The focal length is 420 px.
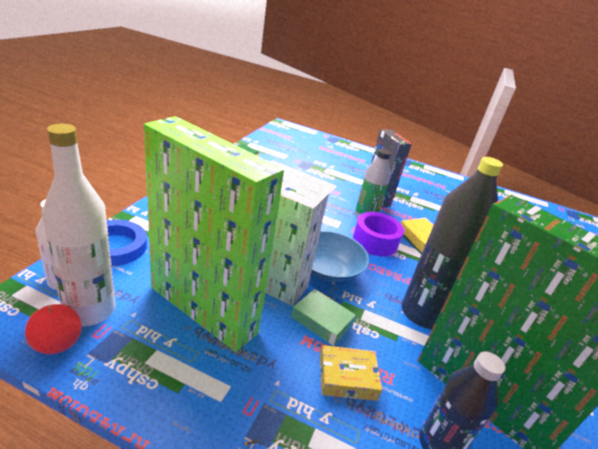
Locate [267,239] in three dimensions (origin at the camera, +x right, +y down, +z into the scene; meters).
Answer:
(-0.042, 0.021, 0.566)

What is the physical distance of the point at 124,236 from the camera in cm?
83.2

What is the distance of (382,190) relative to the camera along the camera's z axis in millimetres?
979

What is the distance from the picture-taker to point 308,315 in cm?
69.8

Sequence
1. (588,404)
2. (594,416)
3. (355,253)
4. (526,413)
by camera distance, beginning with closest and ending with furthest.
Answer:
(588,404), (526,413), (594,416), (355,253)

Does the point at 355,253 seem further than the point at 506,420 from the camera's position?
Yes

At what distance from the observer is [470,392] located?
488 mm

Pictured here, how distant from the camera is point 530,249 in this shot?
0.51 meters

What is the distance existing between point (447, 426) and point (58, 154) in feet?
1.90

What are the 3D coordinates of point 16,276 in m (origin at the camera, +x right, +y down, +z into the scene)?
(-0.470, 0.086, 0.700)

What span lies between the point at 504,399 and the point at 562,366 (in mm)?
108

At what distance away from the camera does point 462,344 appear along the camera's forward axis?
2.011 feet

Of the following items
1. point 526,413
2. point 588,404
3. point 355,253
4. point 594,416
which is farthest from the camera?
point 355,253

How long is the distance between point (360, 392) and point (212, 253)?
288 mm

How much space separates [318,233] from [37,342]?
17.05 inches

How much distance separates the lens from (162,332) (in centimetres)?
65.3

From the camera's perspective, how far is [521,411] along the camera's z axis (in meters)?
0.57

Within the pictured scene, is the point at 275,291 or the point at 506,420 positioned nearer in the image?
the point at 506,420

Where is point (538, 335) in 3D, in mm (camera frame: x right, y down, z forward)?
(300, 138, 526)

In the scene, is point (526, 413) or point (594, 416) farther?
point (594, 416)

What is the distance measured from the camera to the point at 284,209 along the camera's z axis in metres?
0.66

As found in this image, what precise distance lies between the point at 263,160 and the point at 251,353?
11.94 inches

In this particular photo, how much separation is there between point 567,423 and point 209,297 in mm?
502
